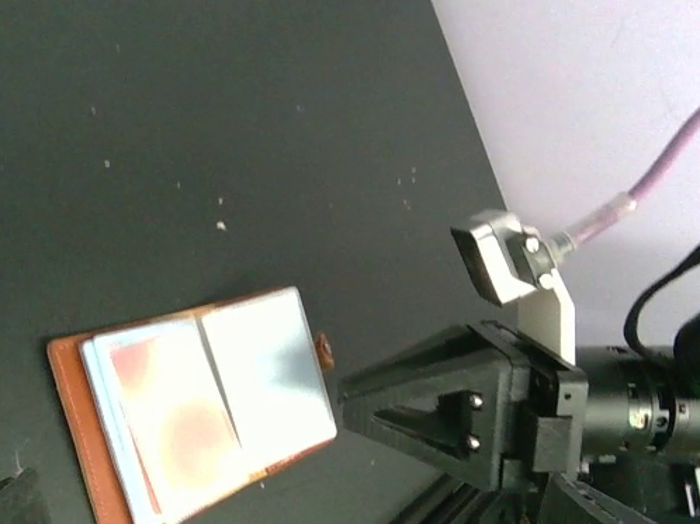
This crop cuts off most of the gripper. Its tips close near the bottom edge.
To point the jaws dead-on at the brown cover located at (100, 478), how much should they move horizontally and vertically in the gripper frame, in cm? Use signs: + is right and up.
[-8.9, -10.4]

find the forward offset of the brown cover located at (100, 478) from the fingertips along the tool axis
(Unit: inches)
4.8

